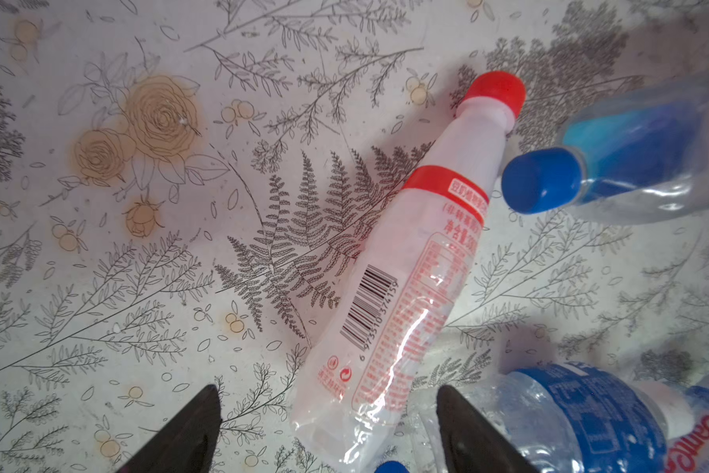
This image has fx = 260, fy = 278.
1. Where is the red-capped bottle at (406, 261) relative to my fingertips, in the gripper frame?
34 mm right / 26 mm up / 44 mm forward
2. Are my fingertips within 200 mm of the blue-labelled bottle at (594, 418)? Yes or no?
yes
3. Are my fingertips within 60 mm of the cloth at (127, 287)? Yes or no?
no
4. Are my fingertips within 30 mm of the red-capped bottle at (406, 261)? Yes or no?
no
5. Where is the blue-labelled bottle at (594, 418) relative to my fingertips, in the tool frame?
138 mm right / 50 mm down / 23 mm forward
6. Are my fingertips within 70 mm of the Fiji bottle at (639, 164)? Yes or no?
no
